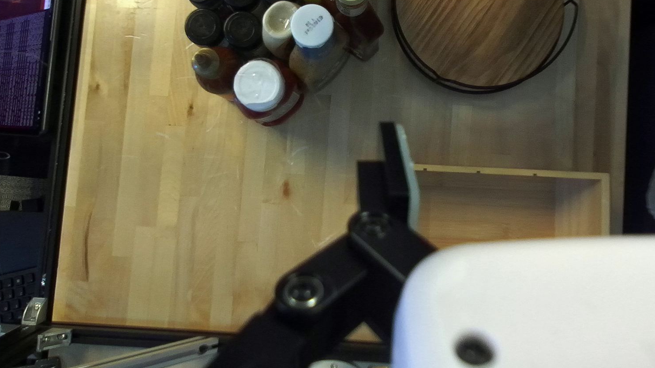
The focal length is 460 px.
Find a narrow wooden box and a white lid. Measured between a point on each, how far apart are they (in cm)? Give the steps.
Narrow wooden box: at (484, 203), depth ~ 62.7 cm
White lid: at (258, 81), depth ~ 49.4 cm
Difference in the image plane ~ 32.0 cm
Depth difference = 62.7 - 49.4 = 13.3 cm
Distance = sqrt(difference in the image plane**2 + depth difference**2) = sqrt(32.0**2 + 13.3**2) = 34.7 cm
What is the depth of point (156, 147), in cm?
64.2
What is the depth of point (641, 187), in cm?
81.8
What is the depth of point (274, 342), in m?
0.093
